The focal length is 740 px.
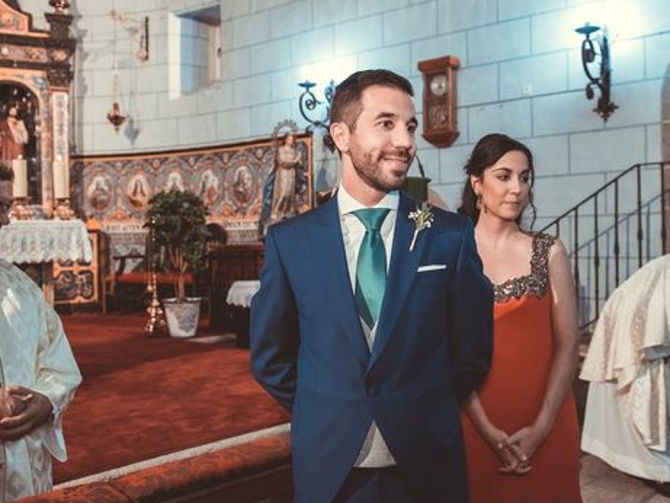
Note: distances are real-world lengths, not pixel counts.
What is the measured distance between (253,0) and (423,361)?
9158mm

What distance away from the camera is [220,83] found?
10.1m

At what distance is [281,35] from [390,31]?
1.81 metres

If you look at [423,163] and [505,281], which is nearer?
[505,281]

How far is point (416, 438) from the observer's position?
4.27 ft

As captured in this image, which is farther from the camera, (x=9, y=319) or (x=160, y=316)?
(x=160, y=316)

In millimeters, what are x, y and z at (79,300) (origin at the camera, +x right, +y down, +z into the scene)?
(-3313, 630, 9785)

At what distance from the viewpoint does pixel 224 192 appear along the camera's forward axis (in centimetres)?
988

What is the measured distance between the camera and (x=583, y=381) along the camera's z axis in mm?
5153

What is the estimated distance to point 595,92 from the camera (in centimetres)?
649

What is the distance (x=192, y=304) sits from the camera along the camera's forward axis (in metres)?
7.46

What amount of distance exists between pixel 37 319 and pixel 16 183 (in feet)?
16.4

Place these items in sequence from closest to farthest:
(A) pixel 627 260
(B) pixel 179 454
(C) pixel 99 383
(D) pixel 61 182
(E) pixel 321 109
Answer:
(B) pixel 179 454
(C) pixel 99 383
(A) pixel 627 260
(D) pixel 61 182
(E) pixel 321 109

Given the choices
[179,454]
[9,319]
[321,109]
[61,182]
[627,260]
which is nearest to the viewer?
[9,319]

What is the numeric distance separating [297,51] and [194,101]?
1.91m

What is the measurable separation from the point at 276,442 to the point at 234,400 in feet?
11.0

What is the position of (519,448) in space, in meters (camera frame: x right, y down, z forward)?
(0.47, 0.50, 1.88)

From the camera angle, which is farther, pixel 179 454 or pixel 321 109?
pixel 321 109

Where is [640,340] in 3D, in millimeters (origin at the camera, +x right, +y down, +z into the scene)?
(1668, 489, 3961)

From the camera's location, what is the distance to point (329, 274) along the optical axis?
135 cm

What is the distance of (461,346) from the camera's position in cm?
143

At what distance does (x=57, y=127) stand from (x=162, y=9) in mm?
2243

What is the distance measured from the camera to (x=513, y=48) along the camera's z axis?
7087 mm
